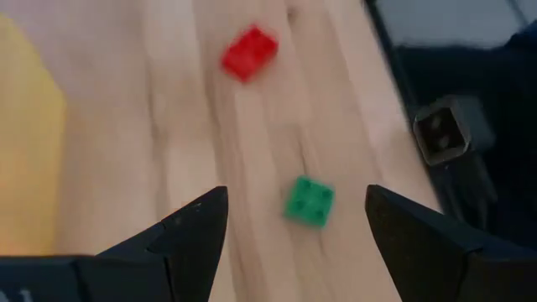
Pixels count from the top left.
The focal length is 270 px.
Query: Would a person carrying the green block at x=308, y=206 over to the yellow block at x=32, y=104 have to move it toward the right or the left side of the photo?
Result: left
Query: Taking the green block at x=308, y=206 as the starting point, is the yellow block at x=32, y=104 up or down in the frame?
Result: up
